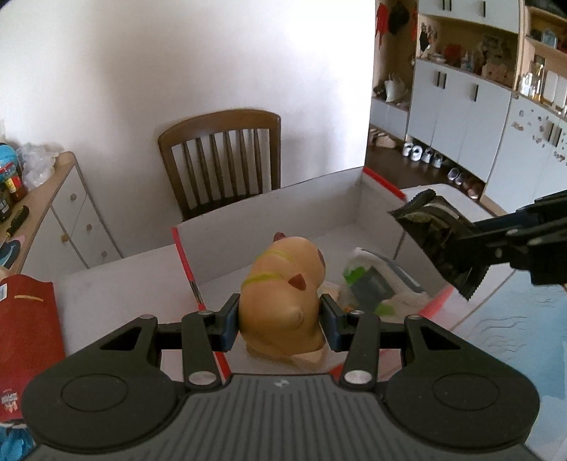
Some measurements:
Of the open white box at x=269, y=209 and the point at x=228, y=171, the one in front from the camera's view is the open white box at x=269, y=209.
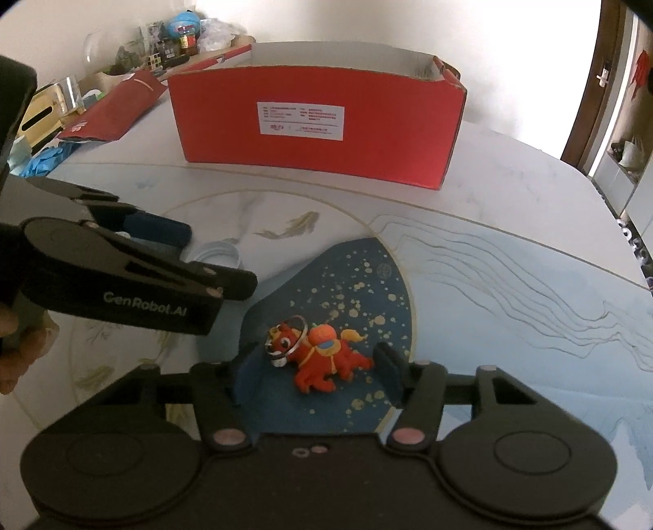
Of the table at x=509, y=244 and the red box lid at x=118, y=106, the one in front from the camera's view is the table.
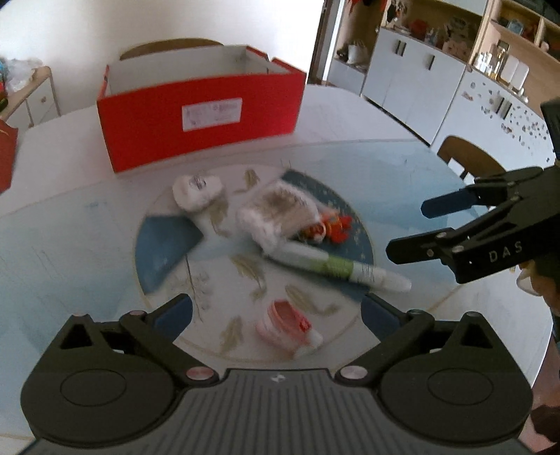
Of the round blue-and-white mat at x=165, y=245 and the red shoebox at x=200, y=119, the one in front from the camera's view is the round blue-and-white mat.
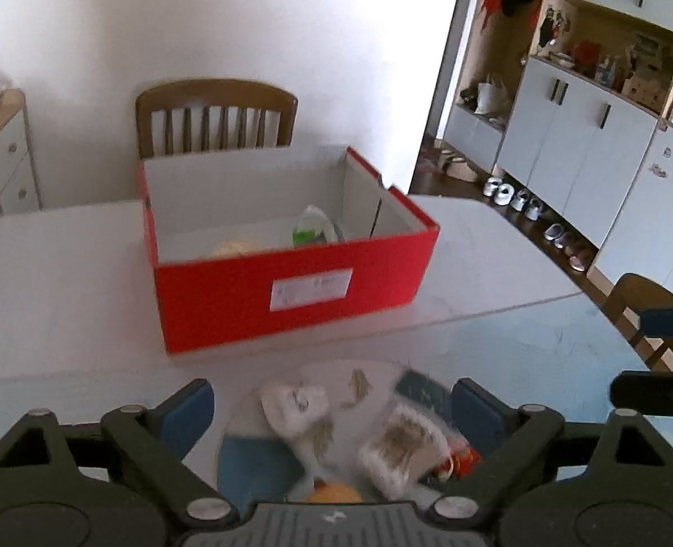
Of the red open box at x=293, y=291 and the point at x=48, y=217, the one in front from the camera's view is the red open box at x=293, y=291.
